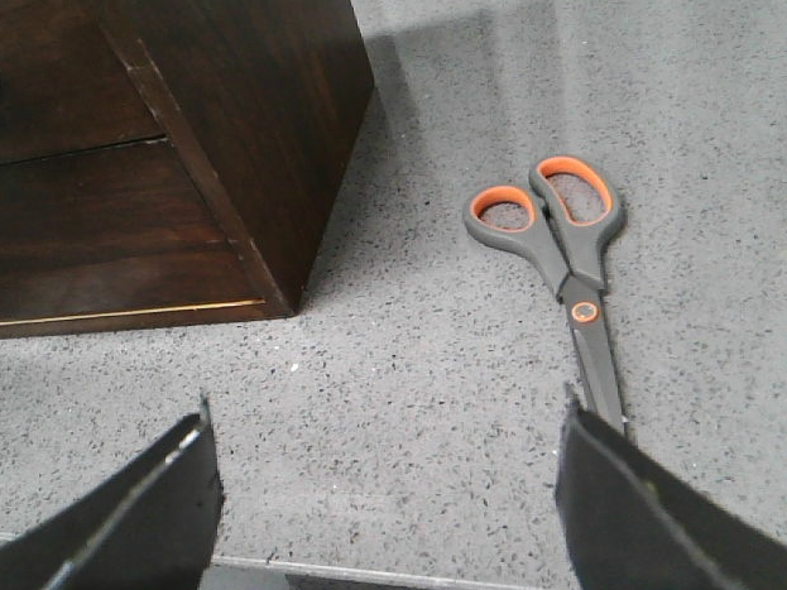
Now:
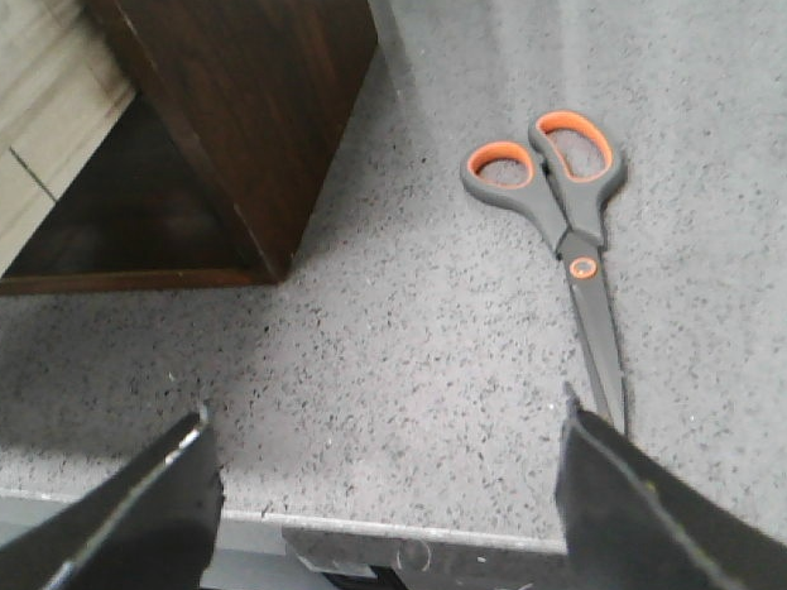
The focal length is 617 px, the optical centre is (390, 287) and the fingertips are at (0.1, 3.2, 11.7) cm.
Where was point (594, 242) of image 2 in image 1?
[595, 286]
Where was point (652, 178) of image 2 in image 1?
[651, 222]
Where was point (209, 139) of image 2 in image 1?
[226, 177]
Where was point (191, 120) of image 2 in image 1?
[211, 159]
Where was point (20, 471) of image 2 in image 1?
[28, 515]
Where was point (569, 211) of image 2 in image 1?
[569, 255]
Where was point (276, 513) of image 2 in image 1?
[280, 560]
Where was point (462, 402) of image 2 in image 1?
[467, 447]
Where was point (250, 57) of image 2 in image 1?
[262, 100]
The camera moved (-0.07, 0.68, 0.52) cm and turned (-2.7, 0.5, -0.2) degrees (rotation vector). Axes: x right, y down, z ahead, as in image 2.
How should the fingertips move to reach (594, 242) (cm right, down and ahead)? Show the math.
Match in image 1: (595, 286)
Lens distortion: small
Corrected for the turn = (595, 286) rotated by (2.7, -0.5, 0.2) degrees = (589, 258)
Disparity in y = 258 − 242 = 16 px
Pixels from centre = 258 − 287 = -29 px
Depth = (focal length × move down − pixels from centre × move ahead) / disparity = (617 × 0.68 − (-29) × 0.52) / 16 = (419.56 − (-15.08)) / 16 = 434.64 / 16 = 27.2 cm
Right of the camera = (x − centre x) × depth / focal length = (594 − 390) × 27.2 / 617 = 9.0 cm
Down from the camera = (y − centre y) × depth / focal length = (242 − 287) × 27.2 / 617 = -2.0 cm
From the fingertips = (right, down, depth) − fingertips = (9.0, -2.0, 27.2) − (0.1, 3.2, 11.7) = (8.9, -5.2, 15.5) cm
Is that point where the fingertips would close? no
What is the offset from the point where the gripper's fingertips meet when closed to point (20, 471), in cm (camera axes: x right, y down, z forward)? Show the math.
Match in image 1: (28, 515)
Lens distortion: small
Corrected for the turn = (28, 515) rotated by (2.7, -0.5, 0.2) degrees = (26, 482)
Disparity in y = 482 − 471 = 11 px
Pixels from centre = 482 − 287 = 195 px
Depth = (focal length × move down − pixels from centre × move ahead) / disparity = (617 × 0.68 − 195 × 0.52) / 11 = (419.56 − 101.4) / 11 = 318.16 / 11 = 28.9 cm
Right of the camera ≈ -17.1 cm
Down from the camera ≈ 8.6 cm
From the fingertips = (right, down, depth) − fingertips = (-17.1, 8.6, 28.9) − (0.1, 3.2, 11.7) = (-17.2, 5.4, 17.2) cm
Is that point where the fingertips would close? no
